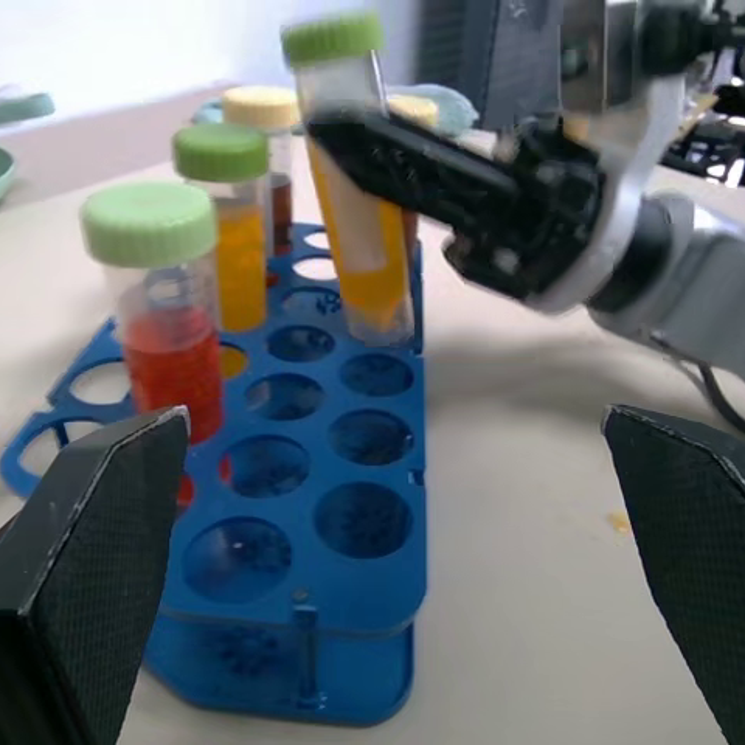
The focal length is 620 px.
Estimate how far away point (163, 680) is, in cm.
17.1
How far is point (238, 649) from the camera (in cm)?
17.3
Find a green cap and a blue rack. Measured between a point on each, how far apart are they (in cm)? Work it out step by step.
Green cap: at (151, 224), depth ≈ 15.8 cm
Blue rack: at (297, 585), depth ≈ 15.3 cm
Gap across the image ≈ 9.8 cm
Depth gap = 15.8 − 15.3 = 0.5 cm
Distance = √(gap across the image² + depth gap²) = √(9.8² + 0.5²) = 9.8 cm
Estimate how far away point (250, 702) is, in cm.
16.5
